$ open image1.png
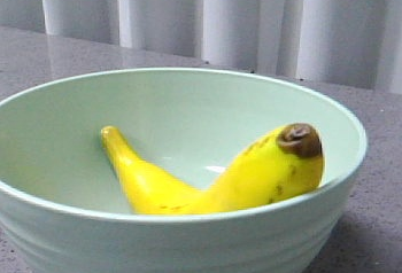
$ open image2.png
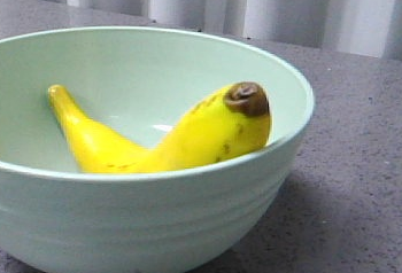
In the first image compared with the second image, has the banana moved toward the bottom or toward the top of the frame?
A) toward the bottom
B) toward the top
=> A
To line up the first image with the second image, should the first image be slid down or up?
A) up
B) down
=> A
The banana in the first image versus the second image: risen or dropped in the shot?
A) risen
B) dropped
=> B
